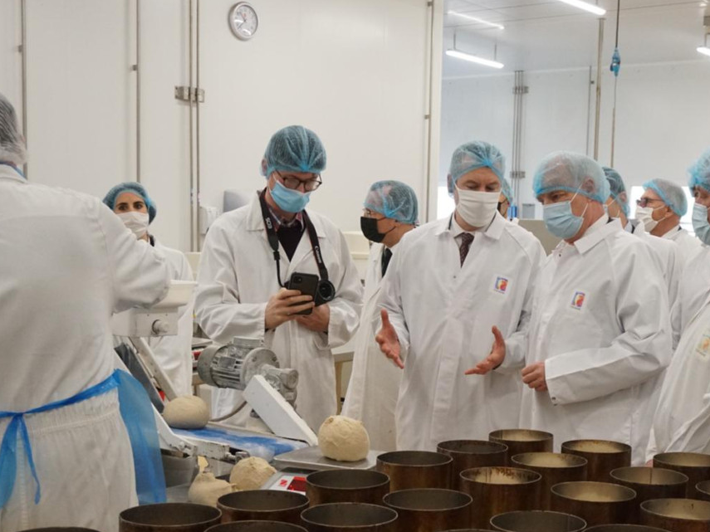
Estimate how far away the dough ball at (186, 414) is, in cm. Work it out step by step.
Edge pixels: (162, 412), (210, 412)
Physical span ≈ 11.8 cm
Span in pixels = 210 - 162 = 48 px
Focal length ≈ 930 px
Depth = focal length × physical span / span in pixels = 930 × 11.8 / 48 = 228.6 cm
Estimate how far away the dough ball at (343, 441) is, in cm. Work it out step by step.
Edge pixels: (317, 439), (369, 439)
Physical span ≈ 10.7 cm
Span in pixels = 369 - 317 = 52 px
Depth = focal length × physical span / span in pixels = 930 × 10.7 / 52 = 191.4 cm
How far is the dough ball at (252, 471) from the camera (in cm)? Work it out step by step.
Edge pixels: (230, 472), (276, 472)
Physical span ≈ 8.8 cm
Span in pixels = 276 - 230 = 46 px
Depth = focal length × physical span / span in pixels = 930 × 8.8 / 46 = 177.9 cm
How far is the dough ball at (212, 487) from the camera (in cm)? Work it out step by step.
Edge pixels: (188, 490), (232, 490)
Physical span ≈ 8.6 cm
Span in pixels = 232 - 188 = 44 px
Depth = focal length × physical span / span in pixels = 930 × 8.6 / 44 = 181.8 cm
